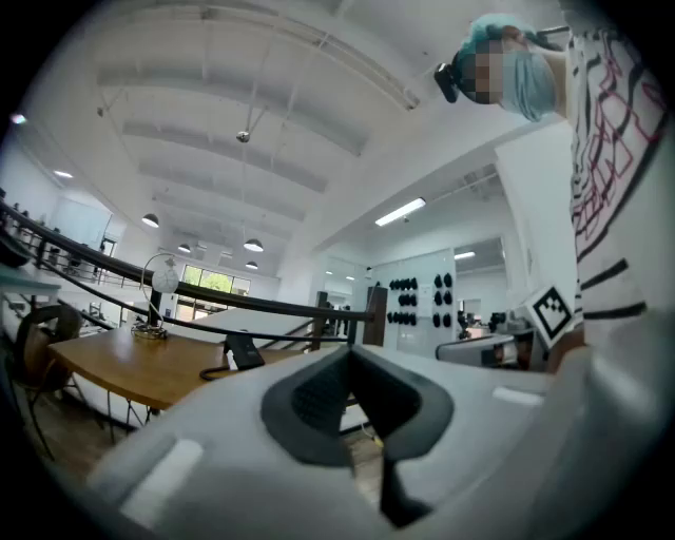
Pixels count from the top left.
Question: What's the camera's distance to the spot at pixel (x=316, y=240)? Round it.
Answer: 3.5 meters

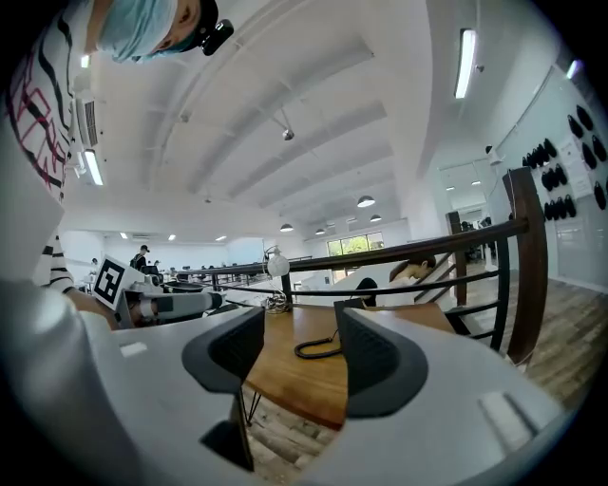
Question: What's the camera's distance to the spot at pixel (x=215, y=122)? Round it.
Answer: 2.3 meters

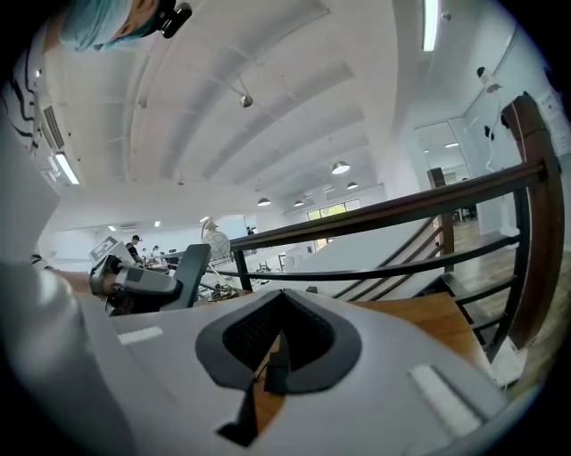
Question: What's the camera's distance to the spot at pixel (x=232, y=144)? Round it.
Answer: 3.8 meters

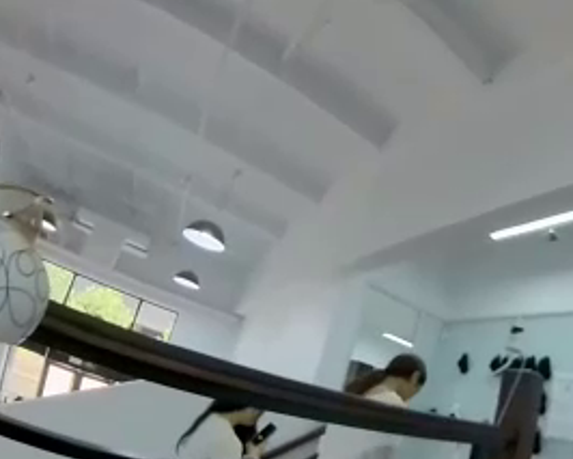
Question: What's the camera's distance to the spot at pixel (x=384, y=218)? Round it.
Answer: 3.0 meters

